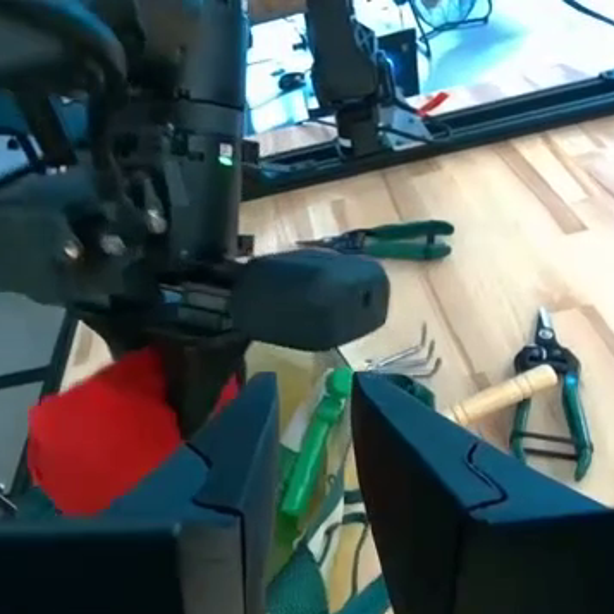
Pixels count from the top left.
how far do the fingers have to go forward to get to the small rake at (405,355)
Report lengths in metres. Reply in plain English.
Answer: The along-axis distance from the fingertips to the small rake at (405,355) works out to 0.342 metres.
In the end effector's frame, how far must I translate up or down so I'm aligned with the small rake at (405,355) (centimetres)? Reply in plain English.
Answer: In the tool frame, the vertical correction needed to align with the small rake at (405,355) is 15.4 centimetres down.
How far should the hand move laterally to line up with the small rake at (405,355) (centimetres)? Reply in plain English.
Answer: The lateral offset of the small rake at (405,355) from the gripper fingertips is 10.3 centimetres to the right.
